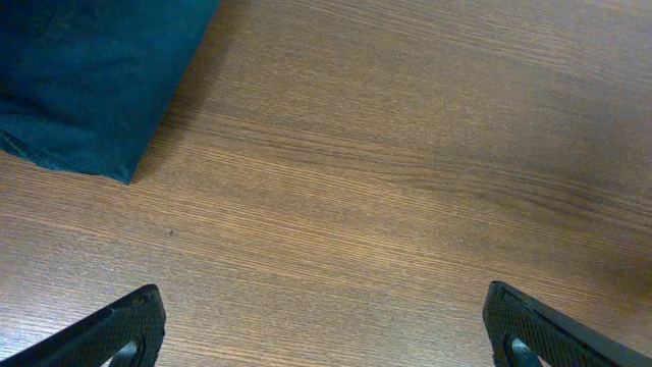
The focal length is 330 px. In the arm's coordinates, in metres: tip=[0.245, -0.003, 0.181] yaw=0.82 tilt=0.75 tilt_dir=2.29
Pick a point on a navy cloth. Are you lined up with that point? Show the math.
Navy cloth: pixel (96, 54)
Spot straight below the gripper: (304, 289)
Offset right in the picture ≈ -0.178 m
Offset up in the picture ≈ 0.182 m
Picture right, in the arm's axes = (cos(yaw), sin(yaw)) = (cos(0.82), sin(0.82)) = (0.682, 0.731)
Picture up, in the arm's axes = (-sin(yaw), cos(yaw)) = (-0.731, 0.682)
Move = offset right · picture right + offset up · picture up = -0.178 · (0.682, 0.731) + 0.182 · (-0.731, 0.682) = (-0.254, -0.006) m
Goal = tip + move = (0.245, -0.003) + (-0.254, -0.006) = (-0.009, -0.009) m
Distance to move = √((-0.254)² + (-0.006)²) = 0.254 m
Lined up (within 0.02 m)? 0.254 ≥ 0.02, so no
